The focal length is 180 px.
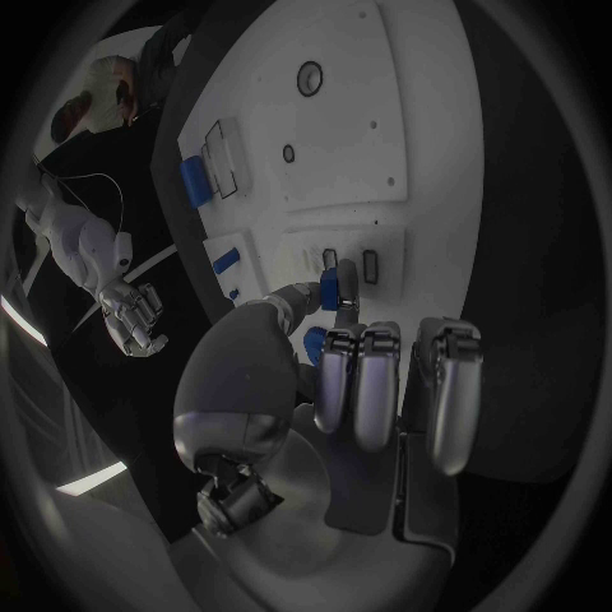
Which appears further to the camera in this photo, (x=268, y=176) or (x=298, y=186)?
(x=268, y=176)

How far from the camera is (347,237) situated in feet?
0.426

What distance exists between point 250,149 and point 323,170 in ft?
0.306

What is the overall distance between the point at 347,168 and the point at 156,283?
130.5 cm

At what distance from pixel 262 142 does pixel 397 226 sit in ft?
0.451

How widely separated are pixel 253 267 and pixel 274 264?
3.4 centimetres

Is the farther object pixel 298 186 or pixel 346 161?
pixel 298 186

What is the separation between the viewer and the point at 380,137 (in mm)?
81

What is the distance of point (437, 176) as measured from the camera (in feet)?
0.254

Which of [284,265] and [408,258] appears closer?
[408,258]

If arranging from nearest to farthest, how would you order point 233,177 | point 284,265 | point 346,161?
point 346,161
point 233,177
point 284,265

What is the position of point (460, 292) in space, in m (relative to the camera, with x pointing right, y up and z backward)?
(0.113, 0.008, -0.099)

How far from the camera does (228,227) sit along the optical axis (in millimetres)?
234

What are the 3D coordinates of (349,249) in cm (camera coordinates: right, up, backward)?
(3.3, 3.7, -13.4)

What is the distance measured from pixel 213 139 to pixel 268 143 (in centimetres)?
7.1

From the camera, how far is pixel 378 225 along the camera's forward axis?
4.61 inches

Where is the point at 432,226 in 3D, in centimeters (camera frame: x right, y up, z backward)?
(8.3, 4.3, -9.4)

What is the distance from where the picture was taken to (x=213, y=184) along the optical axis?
186mm

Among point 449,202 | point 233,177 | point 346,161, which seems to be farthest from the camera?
point 233,177

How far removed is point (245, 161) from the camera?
0.155 metres

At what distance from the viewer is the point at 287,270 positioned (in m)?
0.202

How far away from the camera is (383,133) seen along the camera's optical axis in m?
0.078

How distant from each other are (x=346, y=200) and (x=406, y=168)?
0.152ft
